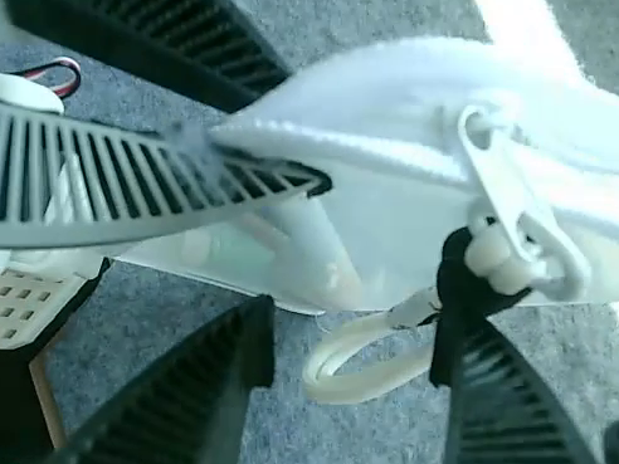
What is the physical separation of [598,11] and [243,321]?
354 millimetres

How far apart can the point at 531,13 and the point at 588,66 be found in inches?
1.93

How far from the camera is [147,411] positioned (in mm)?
92

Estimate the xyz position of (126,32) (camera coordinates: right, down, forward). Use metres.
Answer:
(-0.034, -0.037, 0.105)

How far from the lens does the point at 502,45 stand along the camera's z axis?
1.147 ft

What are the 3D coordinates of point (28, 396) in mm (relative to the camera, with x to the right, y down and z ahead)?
(-136, 80, 281)

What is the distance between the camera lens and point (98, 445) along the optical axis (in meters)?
0.083

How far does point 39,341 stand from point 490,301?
0.240m

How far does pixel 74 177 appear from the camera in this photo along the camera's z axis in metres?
0.098

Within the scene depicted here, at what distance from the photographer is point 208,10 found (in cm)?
11.2

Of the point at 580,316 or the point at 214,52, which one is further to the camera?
the point at 580,316

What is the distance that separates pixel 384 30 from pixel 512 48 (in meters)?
0.082

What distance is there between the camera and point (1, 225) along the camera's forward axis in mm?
91

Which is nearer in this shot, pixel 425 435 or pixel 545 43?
pixel 425 435

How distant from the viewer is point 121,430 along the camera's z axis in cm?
8.7

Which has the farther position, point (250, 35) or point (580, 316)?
point (580, 316)

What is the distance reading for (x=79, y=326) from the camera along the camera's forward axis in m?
0.289
